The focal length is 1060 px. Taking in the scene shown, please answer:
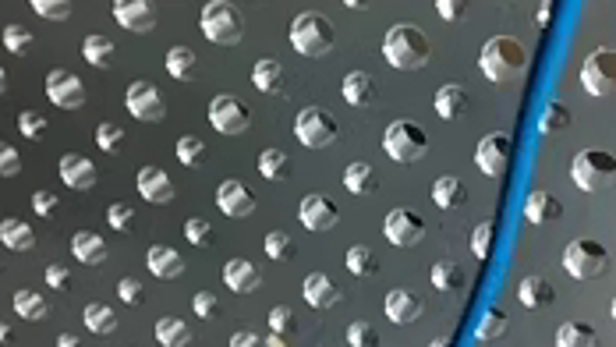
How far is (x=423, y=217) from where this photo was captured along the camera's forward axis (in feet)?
0.74

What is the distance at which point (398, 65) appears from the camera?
0.22 meters

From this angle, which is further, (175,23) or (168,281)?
(168,281)

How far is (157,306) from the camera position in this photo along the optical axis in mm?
267

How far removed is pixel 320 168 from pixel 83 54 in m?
0.06

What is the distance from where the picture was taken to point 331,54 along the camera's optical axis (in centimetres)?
22.1

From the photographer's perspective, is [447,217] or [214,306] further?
[214,306]

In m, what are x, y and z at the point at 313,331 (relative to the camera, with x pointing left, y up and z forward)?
(-0.001, -0.037, 0.251)

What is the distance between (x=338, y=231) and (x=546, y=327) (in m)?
0.05

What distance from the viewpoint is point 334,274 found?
0.796 ft

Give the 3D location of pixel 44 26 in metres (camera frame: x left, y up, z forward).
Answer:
(0.056, 0.031, 0.247)

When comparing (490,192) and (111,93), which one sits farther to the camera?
(111,93)

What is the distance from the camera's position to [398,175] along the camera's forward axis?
0.740 ft

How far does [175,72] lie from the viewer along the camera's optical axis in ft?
0.78

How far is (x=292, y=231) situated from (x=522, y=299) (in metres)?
0.05

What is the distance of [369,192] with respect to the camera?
23.0 centimetres

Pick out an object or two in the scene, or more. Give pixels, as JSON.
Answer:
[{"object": "blue cable", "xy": [536, 111]}]
